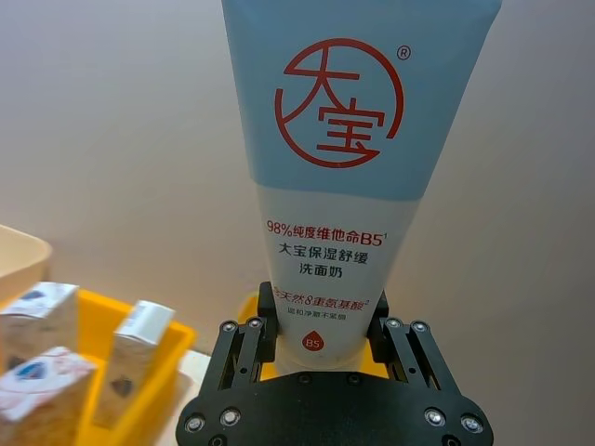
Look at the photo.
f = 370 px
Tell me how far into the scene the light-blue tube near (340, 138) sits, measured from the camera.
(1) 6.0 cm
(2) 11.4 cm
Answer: 2
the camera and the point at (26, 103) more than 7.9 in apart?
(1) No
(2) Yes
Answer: 2
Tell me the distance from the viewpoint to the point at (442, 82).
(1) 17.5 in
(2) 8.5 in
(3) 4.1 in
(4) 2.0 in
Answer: 3
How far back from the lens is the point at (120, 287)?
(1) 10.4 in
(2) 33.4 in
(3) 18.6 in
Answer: 3
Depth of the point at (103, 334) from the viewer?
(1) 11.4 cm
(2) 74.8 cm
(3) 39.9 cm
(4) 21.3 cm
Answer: 3
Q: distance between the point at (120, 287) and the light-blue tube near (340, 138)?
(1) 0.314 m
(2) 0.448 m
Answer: 2
